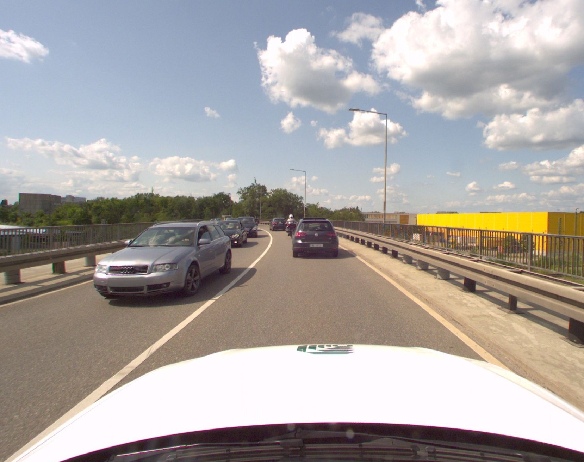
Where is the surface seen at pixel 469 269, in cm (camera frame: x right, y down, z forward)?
(310, 66, 571)

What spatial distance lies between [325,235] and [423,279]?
4.77m

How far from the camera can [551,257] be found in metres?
7.63

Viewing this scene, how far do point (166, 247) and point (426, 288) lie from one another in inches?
214

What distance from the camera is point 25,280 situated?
8659 mm

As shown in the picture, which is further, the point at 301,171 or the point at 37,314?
the point at 301,171

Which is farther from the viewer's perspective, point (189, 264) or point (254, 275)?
point (254, 275)

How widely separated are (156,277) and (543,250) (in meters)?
8.72

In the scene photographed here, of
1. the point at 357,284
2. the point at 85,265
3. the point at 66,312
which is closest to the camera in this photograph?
the point at 66,312

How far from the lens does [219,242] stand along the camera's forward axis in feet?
29.6

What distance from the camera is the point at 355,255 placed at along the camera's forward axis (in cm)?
1310

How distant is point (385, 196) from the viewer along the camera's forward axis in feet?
75.4

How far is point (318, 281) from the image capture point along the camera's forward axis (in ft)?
26.4

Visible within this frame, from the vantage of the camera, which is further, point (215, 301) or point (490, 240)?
point (490, 240)

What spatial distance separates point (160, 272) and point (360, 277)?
4.74 metres

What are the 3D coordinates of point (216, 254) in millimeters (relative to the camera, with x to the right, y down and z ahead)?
(-1829, 566, 8781)

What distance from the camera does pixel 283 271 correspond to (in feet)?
32.1

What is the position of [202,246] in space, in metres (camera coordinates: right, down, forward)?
(-1.93, 0.33, 7.77)

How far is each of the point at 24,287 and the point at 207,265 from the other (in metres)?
3.96

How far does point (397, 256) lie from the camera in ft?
38.5

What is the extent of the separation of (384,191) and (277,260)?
13.1 meters

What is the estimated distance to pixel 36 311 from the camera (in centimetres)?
641

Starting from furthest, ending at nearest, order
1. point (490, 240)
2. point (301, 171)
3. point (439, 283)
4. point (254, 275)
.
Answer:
point (301, 171), point (490, 240), point (254, 275), point (439, 283)
